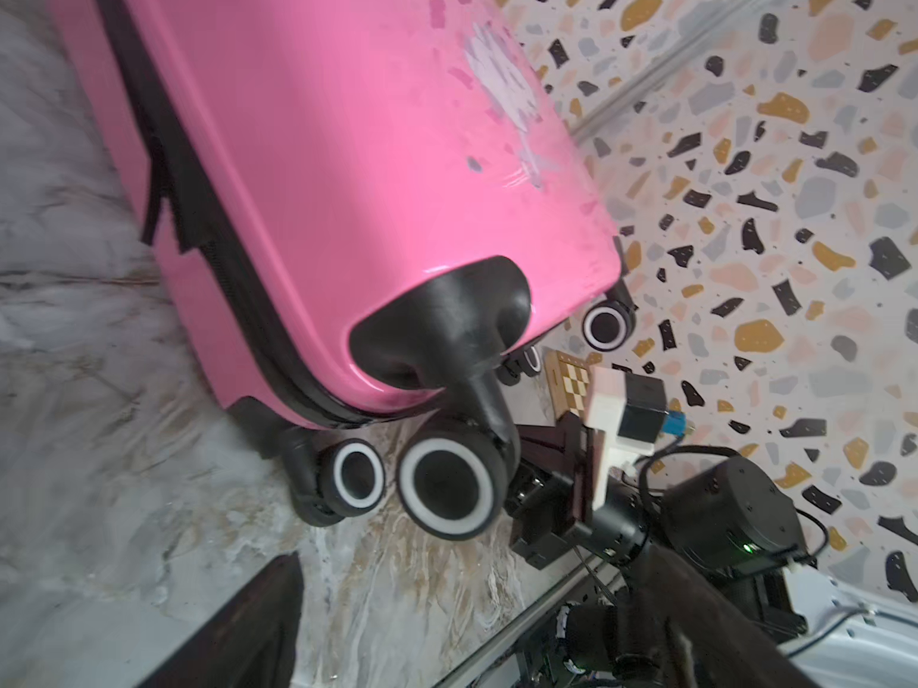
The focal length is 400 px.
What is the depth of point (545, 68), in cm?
71.1
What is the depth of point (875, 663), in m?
0.301
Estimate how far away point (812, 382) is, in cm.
60.3
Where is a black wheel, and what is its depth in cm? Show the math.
Location: (449, 448)
Opposite edges: (403, 454), (501, 507)
Size in the image = √((501 − 403)² + (507 − 454)²) = 111 px
Actual size ≈ 5.3 cm
Depth = focal length × actual size / size in the image = 400 × 5.3 / 111 = 19.1 cm
